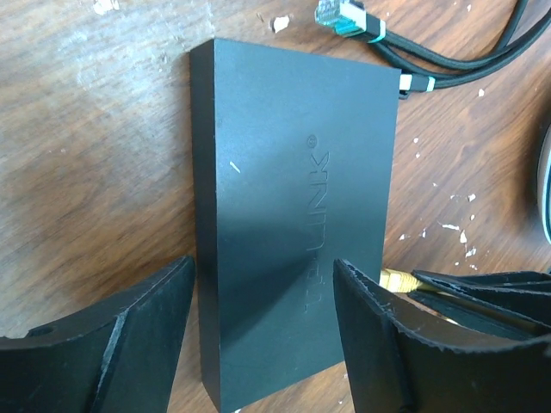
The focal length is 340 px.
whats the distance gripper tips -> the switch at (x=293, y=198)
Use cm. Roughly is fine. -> around 3cm
